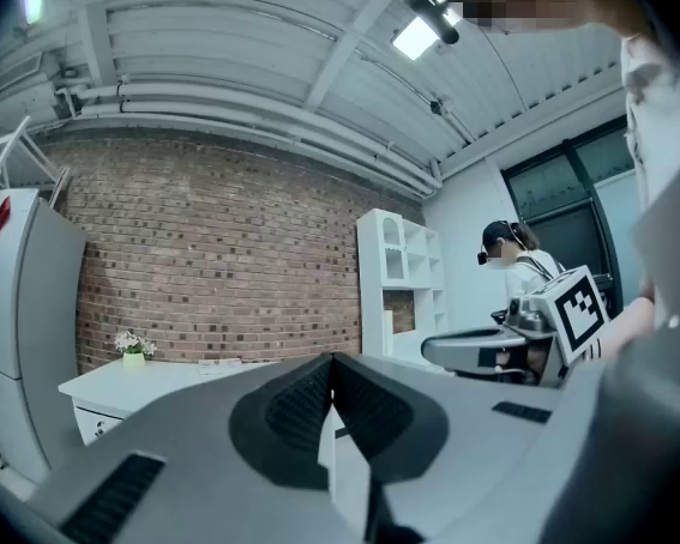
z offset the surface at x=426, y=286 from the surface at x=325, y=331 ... 0.9 ft.
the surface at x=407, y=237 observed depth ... 5.6 ft.
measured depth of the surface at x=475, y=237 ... 5.7 ft.
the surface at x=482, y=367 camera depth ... 0.5 ft.
